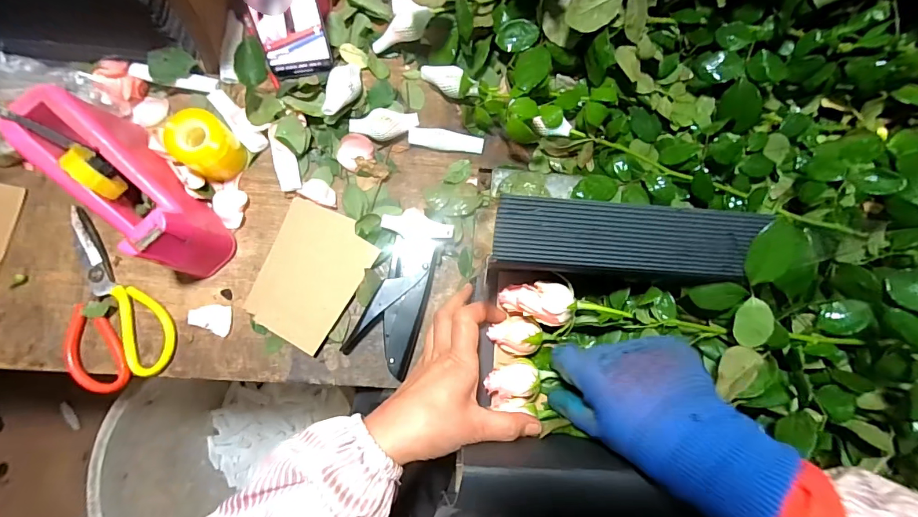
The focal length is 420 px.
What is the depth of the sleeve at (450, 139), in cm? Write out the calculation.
Endpoints: (407, 135), (483, 145)
Physical size: about 9.2 cm
Size in the image = sqrt((483 - 407)^2 + (145 - 135)^2) = 77 px
Distance from the camera = focal length * physical size / size in the image = 420 * 9.2 / 77 = 50.2 cm
